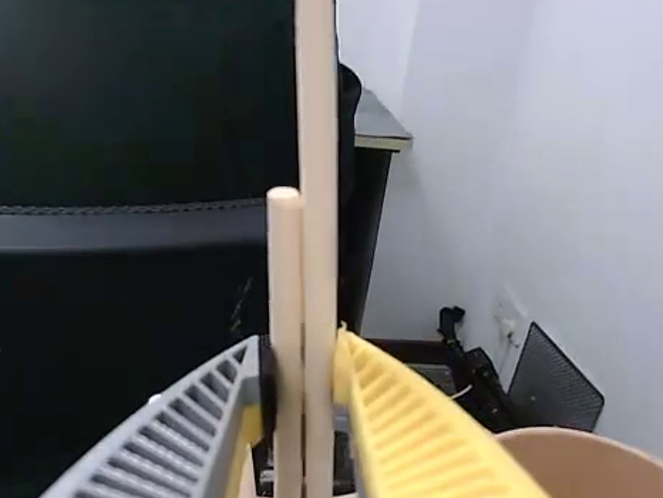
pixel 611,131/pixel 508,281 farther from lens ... pixel 508,281
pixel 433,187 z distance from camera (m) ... 1.47
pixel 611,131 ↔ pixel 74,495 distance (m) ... 1.08
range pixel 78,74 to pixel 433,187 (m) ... 1.06
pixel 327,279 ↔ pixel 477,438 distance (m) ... 0.04
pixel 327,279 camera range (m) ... 0.13
